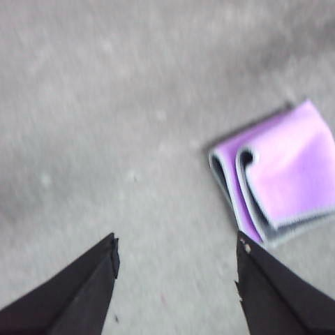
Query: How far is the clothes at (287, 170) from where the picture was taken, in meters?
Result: 0.336 m
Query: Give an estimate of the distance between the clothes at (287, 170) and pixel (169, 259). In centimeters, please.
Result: 15.5 cm
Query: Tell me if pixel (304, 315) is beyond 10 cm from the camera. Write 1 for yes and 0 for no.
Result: 0
